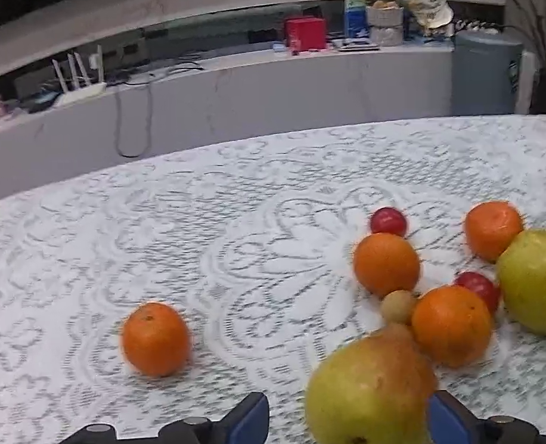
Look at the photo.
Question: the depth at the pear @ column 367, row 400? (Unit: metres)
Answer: 0.17 m

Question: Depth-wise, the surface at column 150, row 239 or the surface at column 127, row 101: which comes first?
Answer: the surface at column 150, row 239

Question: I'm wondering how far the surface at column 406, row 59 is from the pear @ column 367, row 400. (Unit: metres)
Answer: 1.60 m

